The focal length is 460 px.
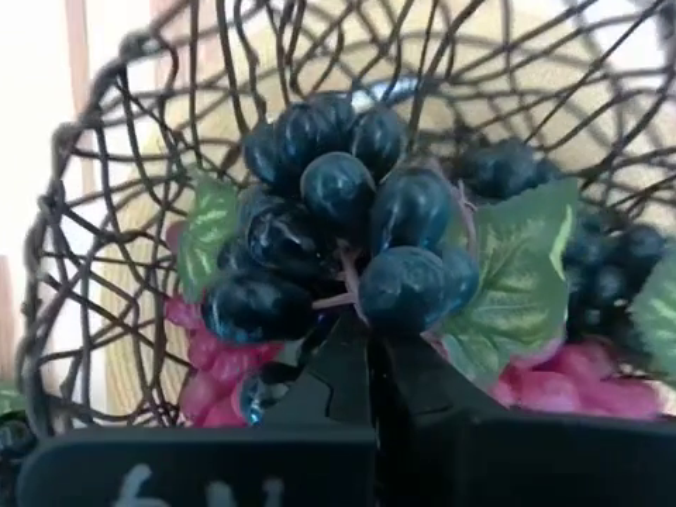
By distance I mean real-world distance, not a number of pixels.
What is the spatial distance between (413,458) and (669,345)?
0.557 ft

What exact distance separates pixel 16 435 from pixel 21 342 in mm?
64

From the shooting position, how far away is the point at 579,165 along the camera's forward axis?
0.249 m

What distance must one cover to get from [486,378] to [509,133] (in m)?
0.175

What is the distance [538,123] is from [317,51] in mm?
124

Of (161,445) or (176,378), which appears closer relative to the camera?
(161,445)

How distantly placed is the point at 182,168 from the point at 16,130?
0.151 m

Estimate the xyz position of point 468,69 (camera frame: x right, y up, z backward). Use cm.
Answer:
(6.8, 9.7, -24.5)

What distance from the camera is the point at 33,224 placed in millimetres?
286

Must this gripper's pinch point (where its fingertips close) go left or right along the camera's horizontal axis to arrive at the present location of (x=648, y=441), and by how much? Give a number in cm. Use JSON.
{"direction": "right", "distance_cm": 2.0}

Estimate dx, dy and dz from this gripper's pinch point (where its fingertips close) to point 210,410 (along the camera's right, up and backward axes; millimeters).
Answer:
(-61, -50, -89)

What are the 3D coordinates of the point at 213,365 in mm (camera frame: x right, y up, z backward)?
(-57, -51, -204)

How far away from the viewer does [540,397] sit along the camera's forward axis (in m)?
0.173

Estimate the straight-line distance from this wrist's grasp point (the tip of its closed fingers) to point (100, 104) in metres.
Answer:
0.146

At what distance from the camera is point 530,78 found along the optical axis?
0.238 metres

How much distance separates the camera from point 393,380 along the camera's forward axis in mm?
73

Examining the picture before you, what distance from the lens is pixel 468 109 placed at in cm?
26.0

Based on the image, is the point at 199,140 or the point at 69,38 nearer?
the point at 199,140

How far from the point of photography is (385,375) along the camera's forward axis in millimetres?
78

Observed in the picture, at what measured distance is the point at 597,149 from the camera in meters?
0.241

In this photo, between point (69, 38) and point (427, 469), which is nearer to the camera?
point (427, 469)

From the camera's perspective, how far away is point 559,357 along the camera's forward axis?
0.179 m

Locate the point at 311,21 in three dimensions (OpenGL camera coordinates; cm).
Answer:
(-1.3, 11.2, -22.1)

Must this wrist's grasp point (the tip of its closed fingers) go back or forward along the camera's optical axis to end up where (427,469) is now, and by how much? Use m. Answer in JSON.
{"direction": "back", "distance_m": 0.050}

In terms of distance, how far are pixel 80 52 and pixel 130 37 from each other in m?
0.035

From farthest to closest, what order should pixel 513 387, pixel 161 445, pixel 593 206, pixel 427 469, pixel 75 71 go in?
1. pixel 75 71
2. pixel 593 206
3. pixel 513 387
4. pixel 427 469
5. pixel 161 445

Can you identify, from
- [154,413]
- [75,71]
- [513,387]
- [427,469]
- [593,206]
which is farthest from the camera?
[75,71]
